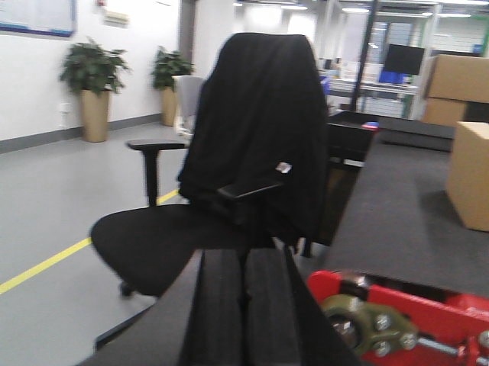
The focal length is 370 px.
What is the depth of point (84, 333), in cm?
137.4
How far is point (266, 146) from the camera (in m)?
1.272
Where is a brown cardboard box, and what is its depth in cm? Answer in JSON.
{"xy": [459, 76], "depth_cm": 109.5}
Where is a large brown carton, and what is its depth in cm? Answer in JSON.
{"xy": [445, 112], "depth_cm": 112.6}
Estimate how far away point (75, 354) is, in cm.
128.0
